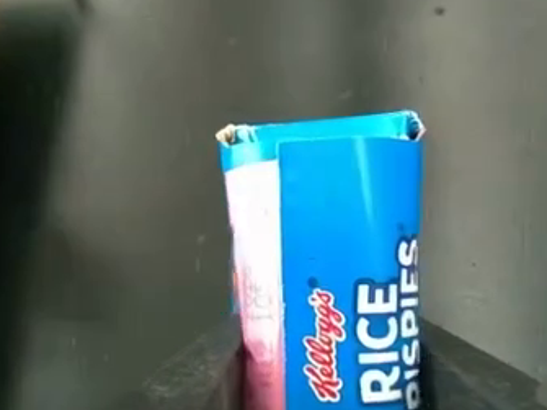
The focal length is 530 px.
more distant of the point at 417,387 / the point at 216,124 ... point at 216,124
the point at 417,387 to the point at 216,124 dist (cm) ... 21.0
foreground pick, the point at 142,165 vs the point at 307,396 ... point at 307,396
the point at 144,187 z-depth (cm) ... 27.3
